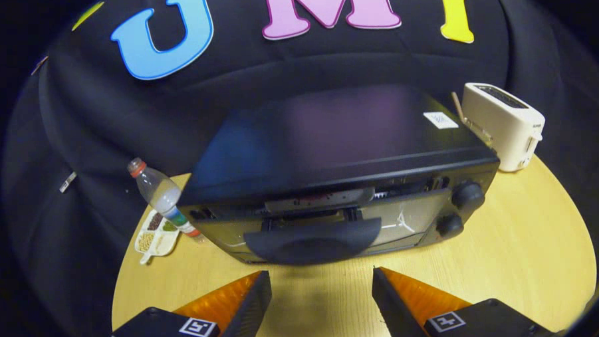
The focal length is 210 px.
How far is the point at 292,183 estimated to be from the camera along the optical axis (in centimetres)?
15.9

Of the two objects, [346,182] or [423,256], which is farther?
[423,256]

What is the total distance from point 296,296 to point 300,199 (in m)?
0.18

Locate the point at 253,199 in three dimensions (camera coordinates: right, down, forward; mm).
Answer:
(-36, 27, 162)

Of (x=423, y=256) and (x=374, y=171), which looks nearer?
(x=374, y=171)

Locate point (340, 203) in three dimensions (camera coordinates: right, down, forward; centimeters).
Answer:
(3.1, 3.1, 16.2)

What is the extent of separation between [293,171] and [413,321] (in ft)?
0.47

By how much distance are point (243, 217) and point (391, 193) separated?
126 millimetres

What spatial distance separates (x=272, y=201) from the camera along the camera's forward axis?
0.16m

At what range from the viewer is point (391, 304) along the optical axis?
91mm

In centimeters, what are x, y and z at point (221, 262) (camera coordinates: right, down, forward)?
(-12.8, 16.7, 29.4)

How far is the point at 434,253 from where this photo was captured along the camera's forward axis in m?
0.22

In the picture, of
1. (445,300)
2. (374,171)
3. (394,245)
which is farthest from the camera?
(394,245)

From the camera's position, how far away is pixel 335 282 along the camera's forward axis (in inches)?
9.20

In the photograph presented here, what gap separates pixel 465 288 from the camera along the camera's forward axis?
0.16 metres

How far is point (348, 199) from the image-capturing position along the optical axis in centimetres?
15.8

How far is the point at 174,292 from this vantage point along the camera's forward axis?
0.849 ft

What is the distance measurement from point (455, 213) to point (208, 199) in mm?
238

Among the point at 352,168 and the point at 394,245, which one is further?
the point at 394,245

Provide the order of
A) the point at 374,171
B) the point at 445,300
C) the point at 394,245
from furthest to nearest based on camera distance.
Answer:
the point at 394,245 → the point at 374,171 → the point at 445,300

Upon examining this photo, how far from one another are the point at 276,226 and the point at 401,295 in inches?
4.87

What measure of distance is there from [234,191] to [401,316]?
0.505 feet

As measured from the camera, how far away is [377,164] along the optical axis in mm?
154
